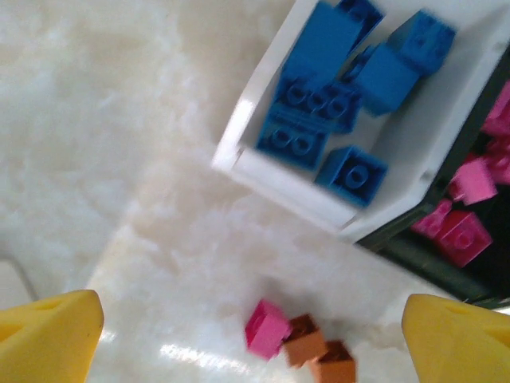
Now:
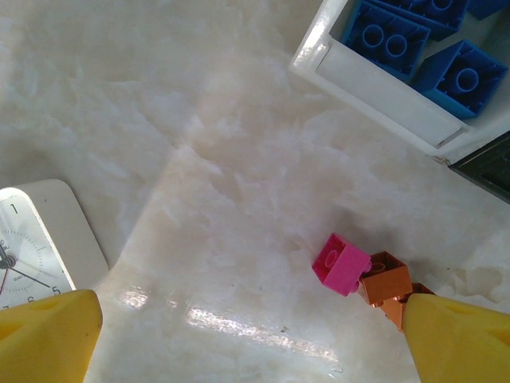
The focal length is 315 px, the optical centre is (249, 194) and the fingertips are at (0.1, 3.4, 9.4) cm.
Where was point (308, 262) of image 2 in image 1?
[240, 325]
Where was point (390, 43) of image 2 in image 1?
[298, 141]
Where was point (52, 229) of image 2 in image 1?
out of view
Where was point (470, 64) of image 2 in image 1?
[361, 161]
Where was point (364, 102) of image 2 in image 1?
[275, 194]
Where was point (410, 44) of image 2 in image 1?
[316, 141]
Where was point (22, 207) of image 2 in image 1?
out of view
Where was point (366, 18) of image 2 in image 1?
[277, 121]
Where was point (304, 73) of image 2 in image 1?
[222, 170]
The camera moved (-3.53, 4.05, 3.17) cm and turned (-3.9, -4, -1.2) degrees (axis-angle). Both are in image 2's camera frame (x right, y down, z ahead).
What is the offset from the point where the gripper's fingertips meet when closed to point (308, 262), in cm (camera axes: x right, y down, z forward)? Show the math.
In image 1: (240, 325)
Lens distortion: small
Corrected for the turn = (240, 325) rotated by (3.9, 4, 1.2) degrees = (260, 301)
Parallax in x = 260 − 308 = -48 px
Pixels from centre = 260 − 249 = 11 px
Depth = (focal length × move right − pixels from centre × move ahead) / parallax = (315 × (-3.53) − 11 × 3.17) / (-48) = (-1111.95 − 34.87) / (-48) = -1146.82 / (-48) = 23.9 cm
Right of the camera = (x − centre x) × depth / focal length = (308 − 249) × 23.9 / 315 = 4.5 cm
Down from the camera = (y − centre y) × depth / focal length = (262 − 194) × 23.9 / 315 = 5.2 cm
From the fingertips = (right, down, depth) − fingertips = (4.5, 5.2, 23.9) − (0.1, 3.4, 9.4) = (4.4, 1.8, 14.5) cm
Between the fingers? no
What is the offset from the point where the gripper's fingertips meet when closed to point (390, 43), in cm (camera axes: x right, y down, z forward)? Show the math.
In image 1: (298, 141)
Lens distortion: small
Corrected for the turn = (298, 141) rotated by (3.9, 4, 1.2) degrees = (323, 119)
Parallax in y = 119 − 43 = 76 px
Pixels from centre = 119 − 194 = -75 px
Depth = (focal length × move down − pixels from centre × move ahead) / parallax = (315 × 4.05 − (-75) × 3.17) / 76 = (1275.75 − (-237.75)) / 76 = 1513.5 / 76 = 19.9 cm
Right of the camera ≈ 9.1 cm
Down from the camera ≈ -9.7 cm
From the fingertips = (right, down, depth) − fingertips = (9.1, -9.7, 19.9) − (0.1, 3.4, 9.4) = (9.0, -13.1, 10.5) cm
Between the fingers? no
